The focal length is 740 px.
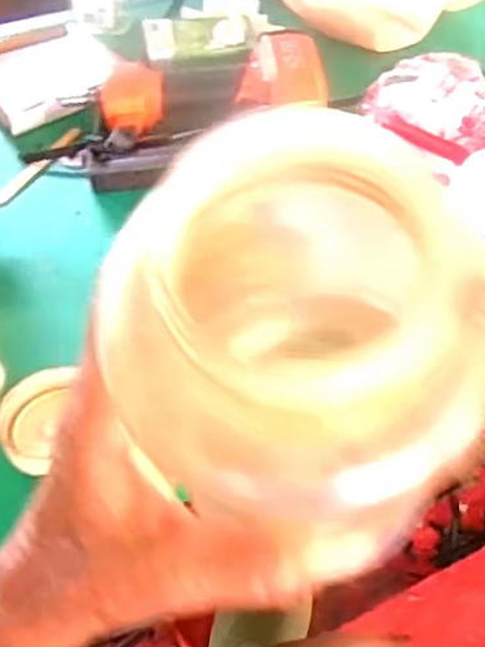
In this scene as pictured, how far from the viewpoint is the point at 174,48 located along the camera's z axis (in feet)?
2.360

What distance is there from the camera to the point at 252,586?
0.200 meters

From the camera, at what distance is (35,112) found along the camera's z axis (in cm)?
70.3

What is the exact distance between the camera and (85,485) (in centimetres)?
21.0

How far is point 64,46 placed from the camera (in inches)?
29.51

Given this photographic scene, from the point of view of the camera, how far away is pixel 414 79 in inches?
24.13

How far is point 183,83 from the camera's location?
710 millimetres

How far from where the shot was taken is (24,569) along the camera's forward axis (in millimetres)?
226

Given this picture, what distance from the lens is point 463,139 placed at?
595 mm

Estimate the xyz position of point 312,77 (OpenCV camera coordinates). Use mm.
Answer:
(63, -219, 643)
